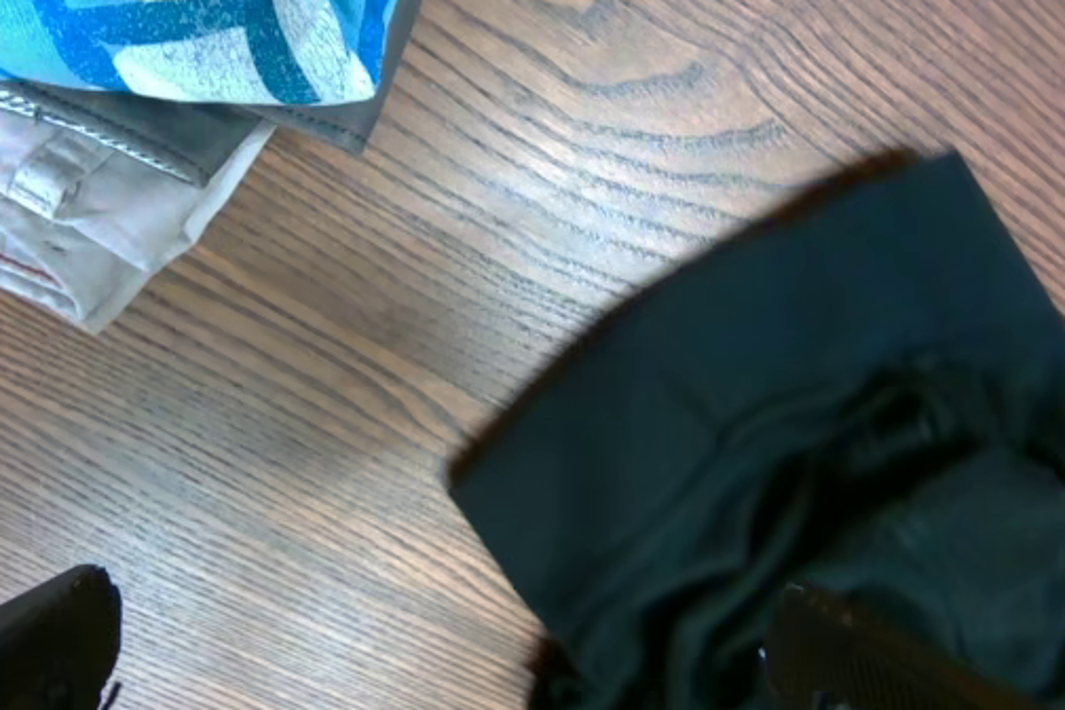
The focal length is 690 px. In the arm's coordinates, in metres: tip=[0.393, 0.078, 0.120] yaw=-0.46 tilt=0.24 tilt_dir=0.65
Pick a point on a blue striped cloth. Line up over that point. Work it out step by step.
Blue striped cloth: pixel (265, 43)
Spot straight below the gripper: (401, 375)
Offset right in the image ≈ -0.027 m
Offset up in the image ≈ 0.081 m
Image right, in the arm's axes = (cos(yaw), sin(yaw)) = (cos(-0.46), sin(-0.46)) = (0.896, -0.444)
Image up, in the arm's axes = (-sin(yaw), cos(yaw)) = (0.444, 0.896)
Move = offset right · image right + offset up · image up = -0.027 · (0.896, -0.444) + 0.081 · (0.444, 0.896) = (0.012, 0.085) m
Goal = tip + move = (0.393, 0.078) + (0.012, 0.085) = (0.405, 0.163) m
Distance to move = √(0.012² + 0.085²) = 0.086 m
Lined up before the move (within 0.02 m)? 0.086 ≥ 0.02, so no
